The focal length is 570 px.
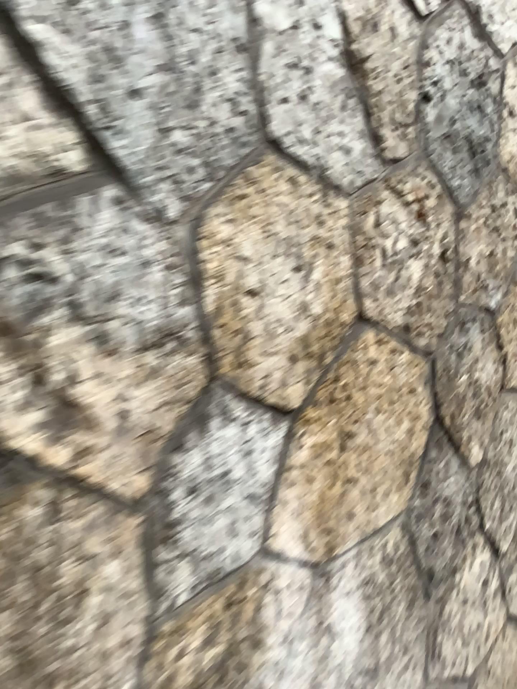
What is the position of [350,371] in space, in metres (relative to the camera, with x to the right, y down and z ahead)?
(0.18, 0.07, 1.12)

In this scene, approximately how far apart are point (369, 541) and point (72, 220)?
90cm

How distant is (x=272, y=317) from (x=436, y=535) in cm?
80

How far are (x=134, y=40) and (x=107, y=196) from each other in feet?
0.70

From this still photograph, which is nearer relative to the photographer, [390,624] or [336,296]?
[336,296]

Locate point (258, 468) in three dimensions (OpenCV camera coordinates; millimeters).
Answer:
(2, 222, 961)

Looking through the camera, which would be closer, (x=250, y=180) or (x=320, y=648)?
(x=250, y=180)

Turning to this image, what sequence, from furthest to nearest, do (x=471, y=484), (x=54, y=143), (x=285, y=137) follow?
(x=471, y=484)
(x=285, y=137)
(x=54, y=143)

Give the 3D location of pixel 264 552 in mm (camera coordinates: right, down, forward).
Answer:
(11, 374, 993)

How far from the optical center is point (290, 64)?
37.6 inches

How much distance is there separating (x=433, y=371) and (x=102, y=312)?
86 cm

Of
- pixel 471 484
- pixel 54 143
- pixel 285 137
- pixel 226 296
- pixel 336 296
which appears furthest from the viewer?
pixel 471 484

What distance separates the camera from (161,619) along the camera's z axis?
33.3 inches

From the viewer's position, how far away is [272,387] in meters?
0.97

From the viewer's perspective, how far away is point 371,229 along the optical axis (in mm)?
1135

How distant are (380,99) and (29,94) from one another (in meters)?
0.71

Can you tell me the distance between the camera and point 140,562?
2.67 ft

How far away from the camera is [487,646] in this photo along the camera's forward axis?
1660mm

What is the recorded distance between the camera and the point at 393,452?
125cm

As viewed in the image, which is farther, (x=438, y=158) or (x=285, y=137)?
(x=438, y=158)

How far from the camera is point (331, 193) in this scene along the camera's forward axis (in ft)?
3.42

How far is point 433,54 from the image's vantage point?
4.09 ft

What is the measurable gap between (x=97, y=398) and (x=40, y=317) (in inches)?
5.2
